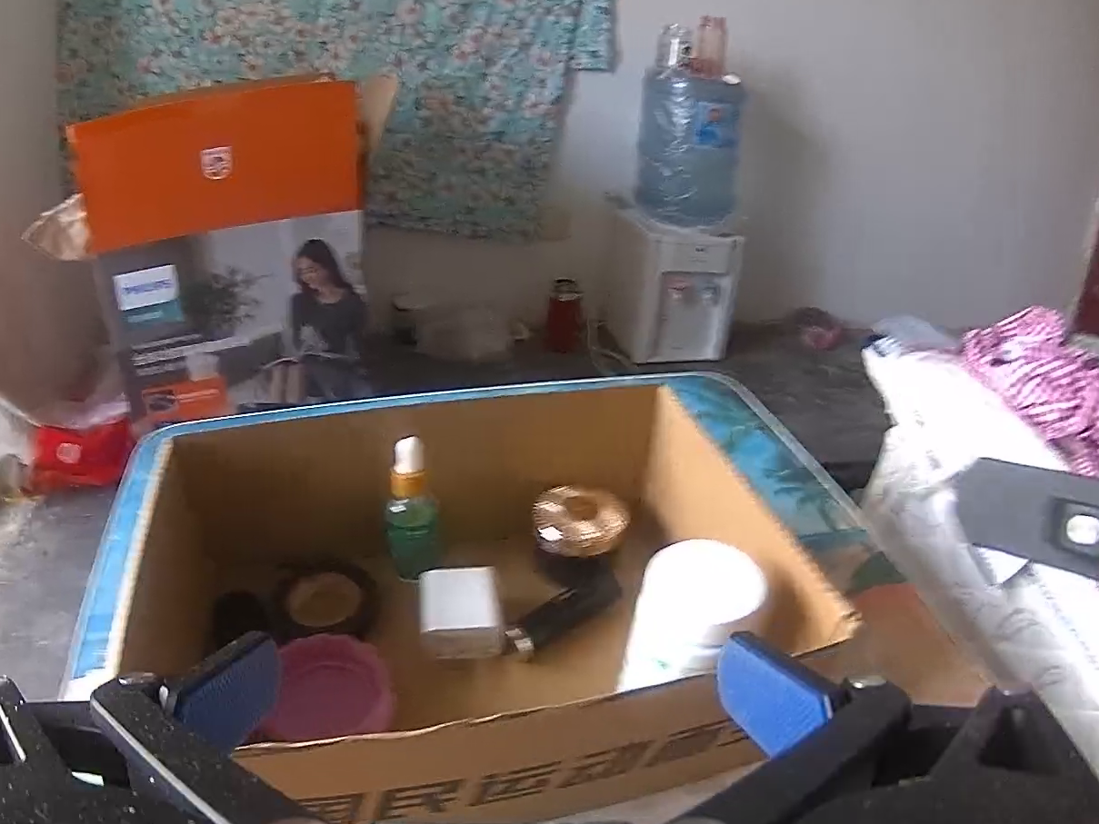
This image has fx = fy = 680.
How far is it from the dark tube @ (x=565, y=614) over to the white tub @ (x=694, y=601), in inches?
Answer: approx 5.0 inches
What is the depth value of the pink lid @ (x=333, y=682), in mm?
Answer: Close to 367 millimeters.
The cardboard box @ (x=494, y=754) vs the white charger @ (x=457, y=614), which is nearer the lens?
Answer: I'd say the cardboard box.
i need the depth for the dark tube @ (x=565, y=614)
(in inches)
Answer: I'd estimate 15.9 inches.
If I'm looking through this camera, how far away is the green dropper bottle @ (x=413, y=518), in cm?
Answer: 41.6 centimeters from the camera.
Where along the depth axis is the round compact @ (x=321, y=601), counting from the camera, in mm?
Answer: Approximately 413 millimeters.
